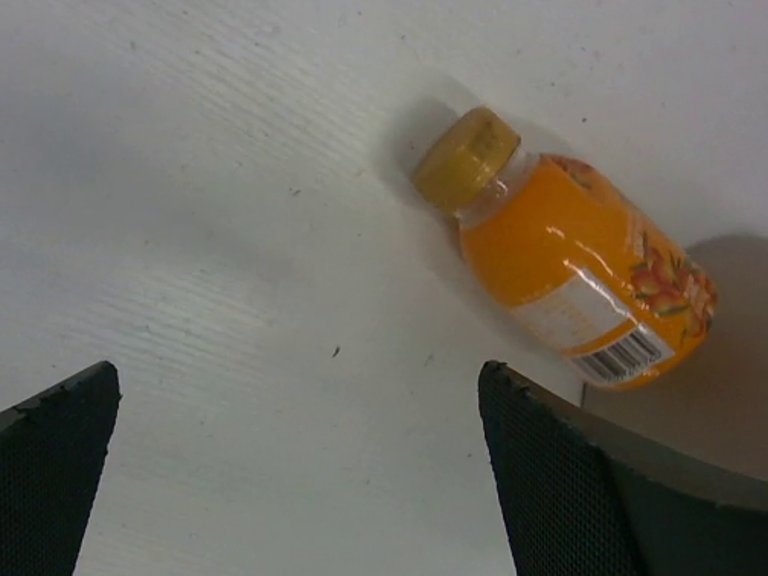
If you slide a card upward over the picture from the bottom, which of the cap at (477, 144) or the bottle at (566, 253) disappears sooner?
Answer: The bottle
To centre the bottle at (566, 253) in the next shot, should the wrist yaw right or left?
Answer: Right
